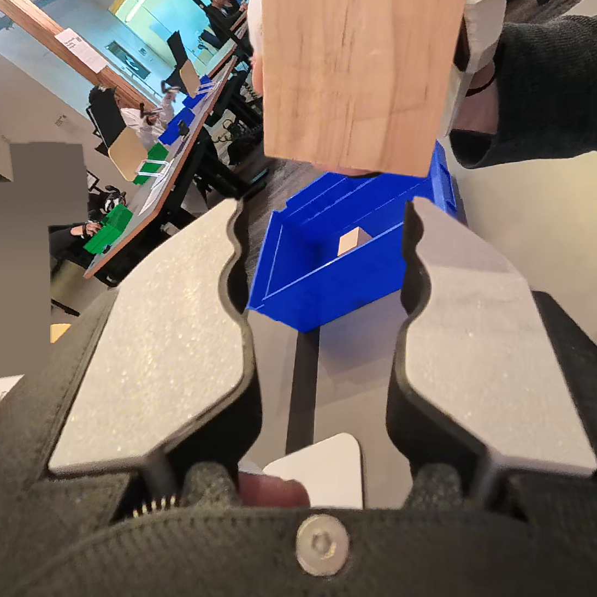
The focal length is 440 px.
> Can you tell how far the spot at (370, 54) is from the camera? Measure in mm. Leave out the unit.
105
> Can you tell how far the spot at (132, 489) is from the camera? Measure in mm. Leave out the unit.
65
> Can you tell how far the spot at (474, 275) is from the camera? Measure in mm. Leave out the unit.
93
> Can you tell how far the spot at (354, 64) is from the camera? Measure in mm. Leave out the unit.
107
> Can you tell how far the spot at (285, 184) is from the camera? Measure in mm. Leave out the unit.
3129
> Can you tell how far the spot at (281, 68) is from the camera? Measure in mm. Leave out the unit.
112
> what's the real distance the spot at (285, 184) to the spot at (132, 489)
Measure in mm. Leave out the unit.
3188
